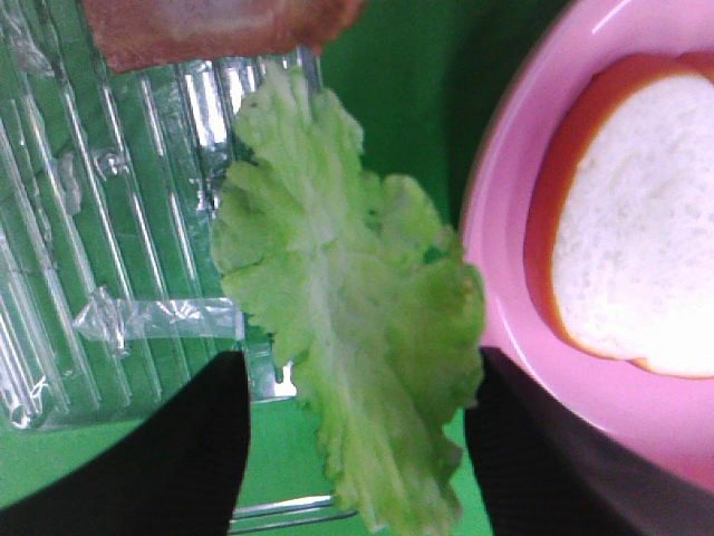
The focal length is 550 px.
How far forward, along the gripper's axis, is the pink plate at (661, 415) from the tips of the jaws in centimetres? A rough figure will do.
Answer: 7 cm
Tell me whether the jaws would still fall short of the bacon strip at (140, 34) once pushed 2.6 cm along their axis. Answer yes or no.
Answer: yes
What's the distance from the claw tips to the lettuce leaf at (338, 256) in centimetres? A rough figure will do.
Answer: 3 cm
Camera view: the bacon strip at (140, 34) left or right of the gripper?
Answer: left
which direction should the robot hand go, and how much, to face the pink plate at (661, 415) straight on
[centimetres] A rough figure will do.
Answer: right by 12 cm, down by 6 cm
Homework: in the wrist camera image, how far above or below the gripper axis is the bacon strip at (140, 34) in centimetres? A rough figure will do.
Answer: up by 7 cm
